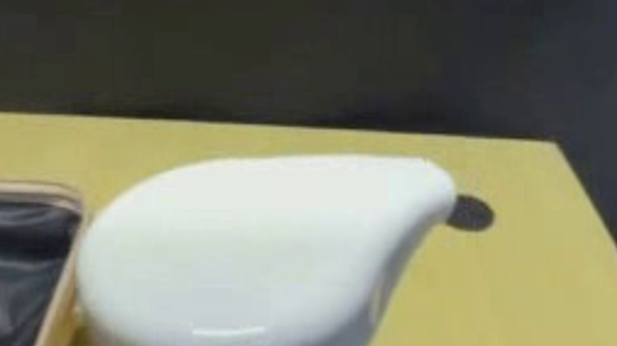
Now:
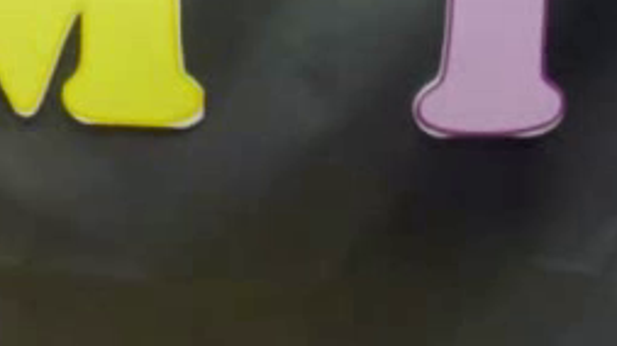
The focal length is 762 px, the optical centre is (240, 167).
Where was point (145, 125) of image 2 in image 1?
out of view
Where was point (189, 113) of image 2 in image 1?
out of view
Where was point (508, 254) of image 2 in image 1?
out of view
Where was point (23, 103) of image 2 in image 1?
out of view
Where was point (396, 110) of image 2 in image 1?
out of view
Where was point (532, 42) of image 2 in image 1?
out of view
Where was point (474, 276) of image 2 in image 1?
out of view
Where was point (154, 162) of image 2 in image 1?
out of view
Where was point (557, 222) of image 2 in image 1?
out of view
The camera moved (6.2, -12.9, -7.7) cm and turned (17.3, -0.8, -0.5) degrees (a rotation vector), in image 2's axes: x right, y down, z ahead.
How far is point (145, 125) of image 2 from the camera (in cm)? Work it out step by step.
Match in image 1: out of view, so can't triangulate
Depth by eye ≈ 78.8 cm
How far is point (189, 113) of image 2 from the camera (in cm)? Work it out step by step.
Match in image 1: out of view, so can't triangulate
Depth by eye ≈ 77.8 cm
